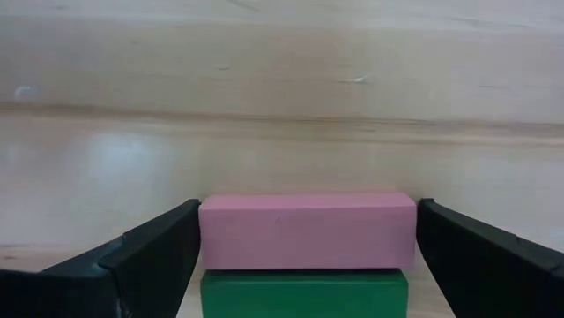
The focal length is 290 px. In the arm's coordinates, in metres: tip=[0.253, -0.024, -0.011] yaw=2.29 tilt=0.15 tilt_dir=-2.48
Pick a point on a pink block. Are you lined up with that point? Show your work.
Pink block: at (307, 231)
Where the gripper would land: (310, 211)
Gap right in the picture ≈ -0.003 m
Gap up in the picture ≈ -0.002 m
Picture right, in the arm's axes = (cos(yaw), sin(yaw)) = (cos(2.29), sin(2.29)) = (-0.659, 0.752)
Picture up, in the arm's axes = (-sin(yaw), cos(yaw)) = (-0.752, -0.659)
Move = gap right · picture right + gap up · picture up = -0.003 · (-0.659, 0.752) + (-0.002) · (-0.752, -0.659) = (0.003, -0.001) m
Target = tip + move = (0.253, -0.024) + (0.003, -0.001) = (0.256, -0.025) m
Distance to move = √(0.003² + (-0.001)²) = 0.003 m
Lined up (within 0.02 m)? 0.003 < 0.02, so yes
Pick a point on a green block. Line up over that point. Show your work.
Green block: at (303, 296)
Where the gripper would land: (310, 211)
Gap right in the picture ≈ -0.004 m
Gap up in the picture ≈ -0.026 m
Picture right, in the arm's axes = (cos(yaw), sin(yaw)) = (cos(2.29), sin(2.29)) = (-0.659, 0.752)
Picture up, in the arm's axes = (-sin(yaw), cos(yaw)) = (-0.752, -0.659)
Move = gap right · picture right + gap up · picture up = -0.004 · (-0.659, 0.752) + (-0.026) · (-0.752, -0.659) = (0.022, 0.014) m
Target = tip + move = (0.253, -0.024) + (0.022, 0.014) = (0.275, -0.010) m
Distance to move = √(0.022² + 0.014²) = 0.026 m
Lined up before the move (within 0.02 m)? 0.026 ≥ 0.02, so no
